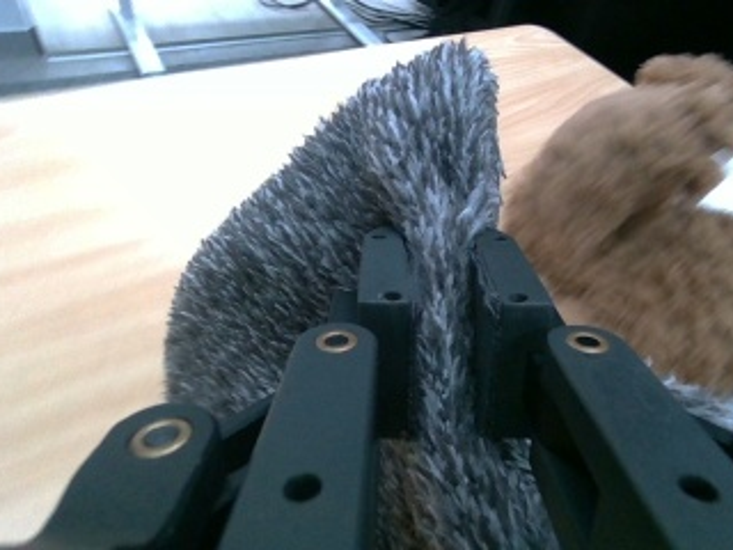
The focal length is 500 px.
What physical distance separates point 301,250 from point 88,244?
0.218 metres

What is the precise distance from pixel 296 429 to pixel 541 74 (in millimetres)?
549

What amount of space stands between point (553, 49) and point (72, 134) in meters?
0.497

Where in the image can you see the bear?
(651,241)

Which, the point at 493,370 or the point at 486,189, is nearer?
the point at 493,370

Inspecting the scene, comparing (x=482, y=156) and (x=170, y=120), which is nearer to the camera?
(x=482, y=156)

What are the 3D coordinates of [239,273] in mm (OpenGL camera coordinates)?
(-33, 0, -133)

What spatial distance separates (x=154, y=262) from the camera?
0.292m

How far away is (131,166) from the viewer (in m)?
0.342

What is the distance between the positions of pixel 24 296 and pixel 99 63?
4.923ft

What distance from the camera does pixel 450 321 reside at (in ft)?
0.304

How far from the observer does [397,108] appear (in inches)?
4.82

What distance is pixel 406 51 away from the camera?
0.504m

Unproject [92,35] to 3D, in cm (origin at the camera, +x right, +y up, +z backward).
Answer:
(-83.7, 73.5, -158.3)

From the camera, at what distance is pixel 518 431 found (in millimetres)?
83

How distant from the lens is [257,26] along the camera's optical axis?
1.772 m

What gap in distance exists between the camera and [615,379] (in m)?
0.064

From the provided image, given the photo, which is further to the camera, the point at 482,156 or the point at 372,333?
the point at 482,156
